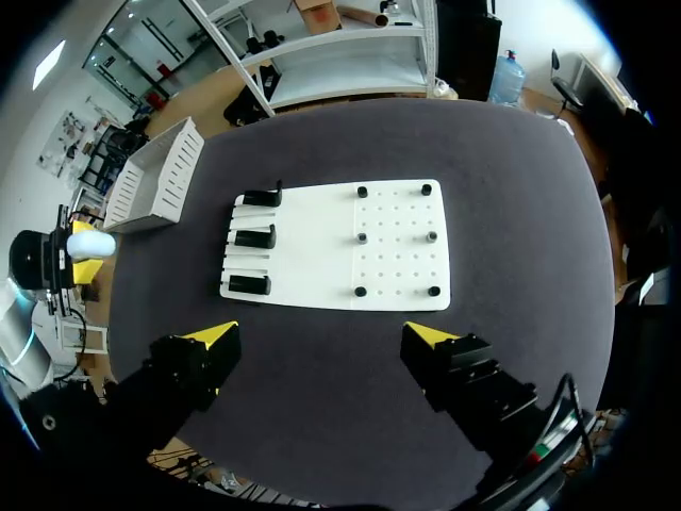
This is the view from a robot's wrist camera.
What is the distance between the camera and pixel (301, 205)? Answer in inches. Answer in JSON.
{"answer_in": 11.6}
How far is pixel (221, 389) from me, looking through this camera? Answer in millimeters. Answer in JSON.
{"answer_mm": 262}
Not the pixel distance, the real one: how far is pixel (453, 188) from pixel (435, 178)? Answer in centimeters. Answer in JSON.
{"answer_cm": 2.8}
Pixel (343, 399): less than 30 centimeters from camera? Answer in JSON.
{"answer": true}
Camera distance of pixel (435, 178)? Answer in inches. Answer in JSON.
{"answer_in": 10.3}
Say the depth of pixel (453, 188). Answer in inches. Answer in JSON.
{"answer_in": 9.9}
